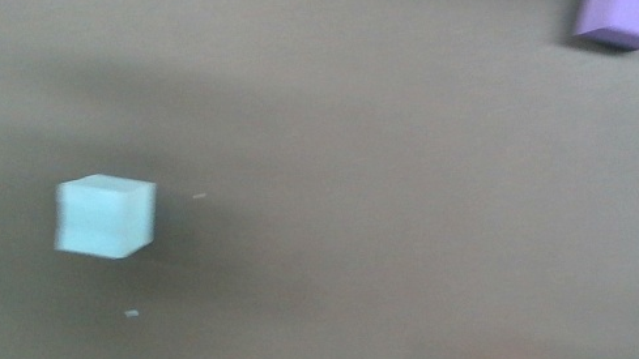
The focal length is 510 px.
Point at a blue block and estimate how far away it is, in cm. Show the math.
Position in the image: (106, 212)
Endpoints: (58, 214), (153, 219)
Size in the image = sqrt((153 - 58)^2 + (219 - 214)^2) = 95 px
Physical size: about 8.7 cm
Depth = focal length * physical size / size in the image = 510 * 8.7 / 95 = 46.7 cm
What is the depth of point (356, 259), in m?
0.510
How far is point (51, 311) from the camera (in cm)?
53.3
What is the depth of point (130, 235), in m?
0.467
